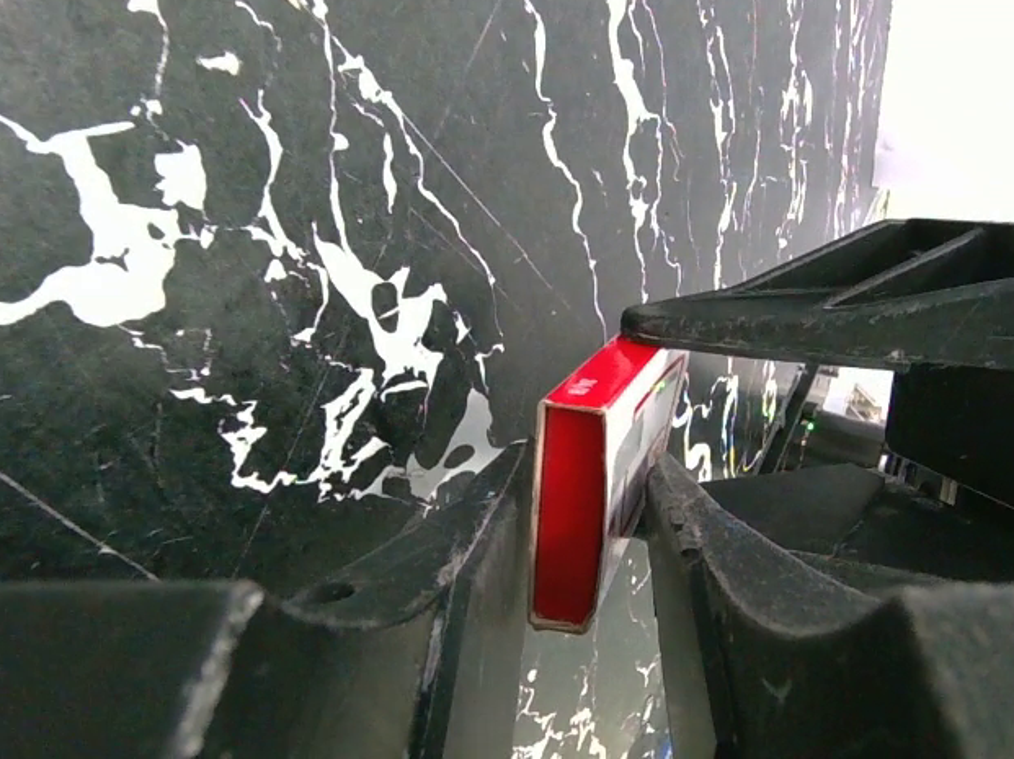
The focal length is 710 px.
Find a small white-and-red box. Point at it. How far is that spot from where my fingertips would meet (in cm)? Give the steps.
Where the fingertips would meet: at (586, 458), depth ≈ 14.9 cm
Small white-and-red box: at (608, 408), depth ≈ 10.9 cm
Ahead = object depth - fingertip depth = 10.9 - 14.9 = -4.0 cm
Right of the fingertips ≈ 0.4 cm
Down from the fingertips ≈ -1.2 cm
Distance = √(ahead² + right² + down²) = √((-4.0)² + 0.4² + (-1.2)²) = 4.2 cm
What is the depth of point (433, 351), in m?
0.139
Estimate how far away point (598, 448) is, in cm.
10.9
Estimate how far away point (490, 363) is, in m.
0.157
